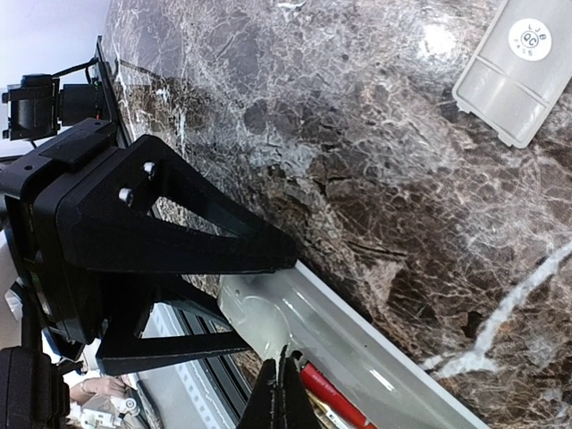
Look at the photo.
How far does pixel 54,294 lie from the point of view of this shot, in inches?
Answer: 3.3 in
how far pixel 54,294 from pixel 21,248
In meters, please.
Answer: 0.020 m
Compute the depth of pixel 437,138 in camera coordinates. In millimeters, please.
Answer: 74 mm
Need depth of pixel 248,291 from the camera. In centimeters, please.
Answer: 11.2 cm
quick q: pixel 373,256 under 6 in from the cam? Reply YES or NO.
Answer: YES
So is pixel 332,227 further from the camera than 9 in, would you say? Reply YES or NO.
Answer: NO
